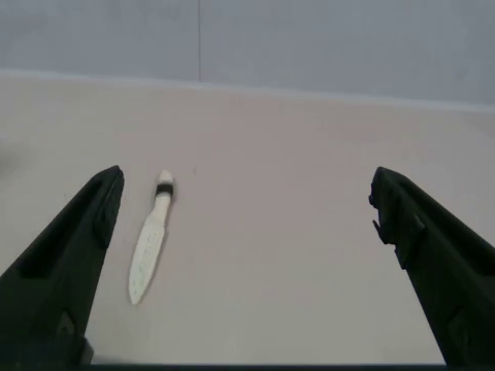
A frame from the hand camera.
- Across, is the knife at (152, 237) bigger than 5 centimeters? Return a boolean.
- False
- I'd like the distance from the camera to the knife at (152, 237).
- 37.5 centimeters
